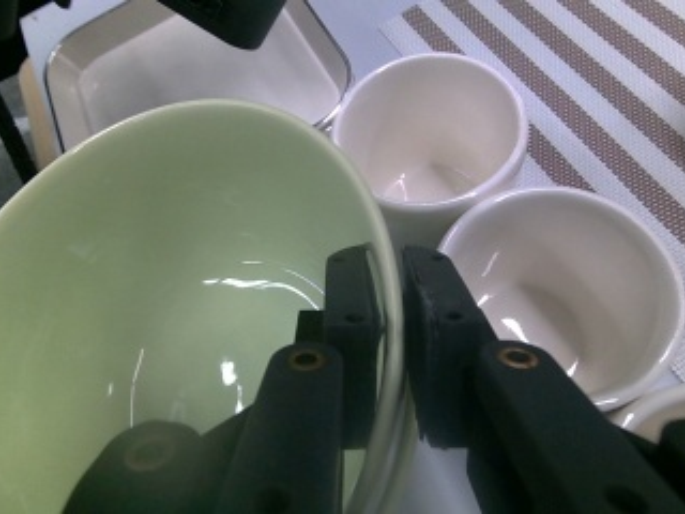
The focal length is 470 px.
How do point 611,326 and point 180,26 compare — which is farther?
point 180,26

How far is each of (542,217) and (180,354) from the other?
11.7 cm

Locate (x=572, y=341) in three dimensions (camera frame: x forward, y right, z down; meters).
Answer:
(0.170, 0.084, 0.031)

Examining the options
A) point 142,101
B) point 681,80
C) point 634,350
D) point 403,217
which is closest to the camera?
point 634,350

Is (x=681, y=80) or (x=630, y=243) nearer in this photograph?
(x=630, y=243)

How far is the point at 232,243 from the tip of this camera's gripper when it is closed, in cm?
4.9

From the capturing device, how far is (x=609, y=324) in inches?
5.95

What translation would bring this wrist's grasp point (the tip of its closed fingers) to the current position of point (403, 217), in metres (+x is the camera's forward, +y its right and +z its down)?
(0.030, 0.010, -0.018)

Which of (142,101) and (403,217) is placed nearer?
(403,217)

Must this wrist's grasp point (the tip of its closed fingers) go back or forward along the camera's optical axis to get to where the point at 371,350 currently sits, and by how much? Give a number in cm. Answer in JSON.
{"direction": "back", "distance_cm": 4.2}

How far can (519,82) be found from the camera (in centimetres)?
22.7

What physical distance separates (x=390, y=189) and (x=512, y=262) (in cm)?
6.9

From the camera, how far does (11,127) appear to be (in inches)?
10.56

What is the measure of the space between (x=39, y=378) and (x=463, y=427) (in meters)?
0.11

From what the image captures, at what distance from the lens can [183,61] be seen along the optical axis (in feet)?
0.91

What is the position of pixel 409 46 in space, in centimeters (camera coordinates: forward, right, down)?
(25.1, 3.7, -11.5)

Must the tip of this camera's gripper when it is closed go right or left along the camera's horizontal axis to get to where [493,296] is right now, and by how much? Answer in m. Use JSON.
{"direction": "right", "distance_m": 0.050}

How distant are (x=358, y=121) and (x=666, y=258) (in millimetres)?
103

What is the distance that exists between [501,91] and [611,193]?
8.3 centimetres

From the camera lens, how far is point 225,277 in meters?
0.14

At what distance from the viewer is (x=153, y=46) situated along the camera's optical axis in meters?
0.29

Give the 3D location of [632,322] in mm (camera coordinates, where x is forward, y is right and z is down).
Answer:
(125, 78, 18)

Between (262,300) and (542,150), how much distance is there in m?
0.15

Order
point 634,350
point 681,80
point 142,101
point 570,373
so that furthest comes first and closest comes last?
point 142,101 → point 681,80 → point 570,373 → point 634,350

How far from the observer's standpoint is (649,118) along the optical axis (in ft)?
0.67

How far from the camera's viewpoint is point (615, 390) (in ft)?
0.35

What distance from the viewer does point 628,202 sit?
19.3 centimetres
